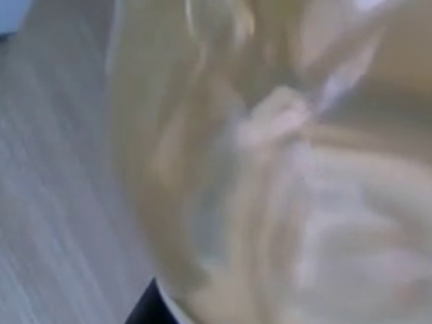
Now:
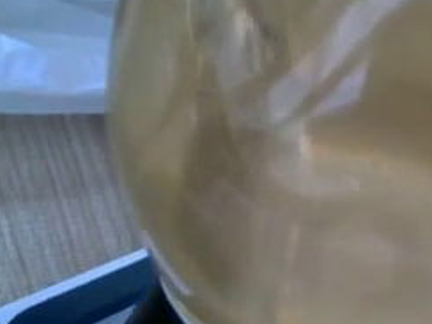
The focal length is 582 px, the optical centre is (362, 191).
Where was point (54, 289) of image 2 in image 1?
out of view
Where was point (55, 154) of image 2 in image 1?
out of view
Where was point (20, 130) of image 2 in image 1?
out of view
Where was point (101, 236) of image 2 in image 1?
out of view
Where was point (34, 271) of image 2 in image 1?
out of view
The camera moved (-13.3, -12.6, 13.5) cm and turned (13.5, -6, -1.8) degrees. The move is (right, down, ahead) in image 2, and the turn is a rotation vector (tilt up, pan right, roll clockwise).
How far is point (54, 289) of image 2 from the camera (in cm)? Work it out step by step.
Match in image 1: out of view, so can't triangulate
Depth by eye ≈ 15.3 cm
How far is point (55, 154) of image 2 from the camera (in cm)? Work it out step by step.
Match in image 1: out of view, so can't triangulate
Depth by eye ≈ 23.8 cm
